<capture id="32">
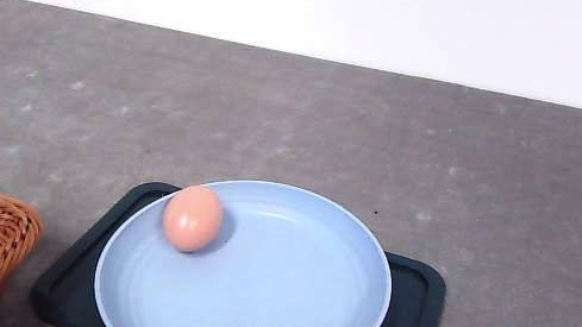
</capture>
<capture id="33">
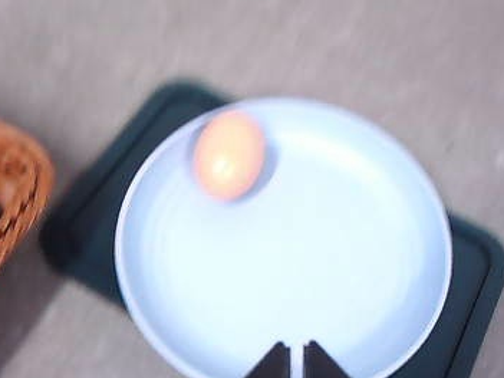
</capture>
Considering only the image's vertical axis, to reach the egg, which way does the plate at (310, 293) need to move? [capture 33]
up
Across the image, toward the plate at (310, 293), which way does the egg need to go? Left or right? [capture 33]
right
